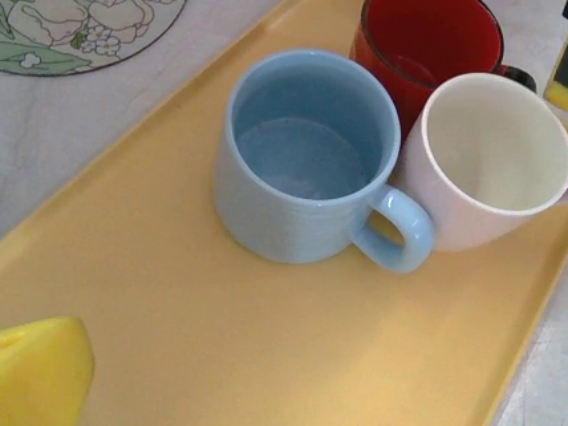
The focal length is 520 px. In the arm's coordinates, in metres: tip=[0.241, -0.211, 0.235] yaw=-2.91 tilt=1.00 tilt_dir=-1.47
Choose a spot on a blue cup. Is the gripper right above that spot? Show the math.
Blue cup: at (308, 153)
Where the gripper would land: (269, 416)
Error right in the picture ≈ 0.015 m
Error up in the picture ≈ 0.154 m
Picture right, in the arm's axes = (cos(yaw), sin(yaw)) = (cos(-2.91), sin(-2.91)) = (-0.973, -0.230)
Picture up, in the arm's axes = (-sin(yaw), cos(yaw)) = (0.230, -0.973)
Move = error right × picture right + error up × picture up = 0.015 × (-0.973, -0.230) + 0.154 × (0.230, -0.973) = (0.021, -0.153) m
Goal = tip + move = (0.241, -0.211) + (0.021, -0.153) = (0.262, -0.364) m
Distance to move = √(0.021² + (-0.153)²) = 0.154 m
Lined up (within 0.02 m)? 0.154 ≥ 0.02, so no
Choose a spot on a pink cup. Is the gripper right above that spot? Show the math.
Pink cup: at (494, 161)
Where the gripper would land: (269, 416)
Error right in the picture ≈ 0.125 m
Error up in the picture ≈ 0.138 m
Picture right, in the arm's axes = (cos(yaw), sin(yaw)) = (cos(-2.91), sin(-2.91)) = (-0.973, -0.230)
Picture up, in the arm's axes = (-sin(yaw), cos(yaw)) = (0.230, -0.973)
Move = error right × picture right + error up × picture up = 0.125 × (-0.973, -0.230) + 0.138 × (0.230, -0.973) = (-0.090, -0.163) m
Goal = tip + move = (0.241, -0.211) + (-0.090, -0.163) = (0.151, -0.374) m
Distance to move = √((-0.090)² + (-0.163)²) = 0.186 m
Lined up (within 0.02 m)? 0.186 ≥ 0.02, so no
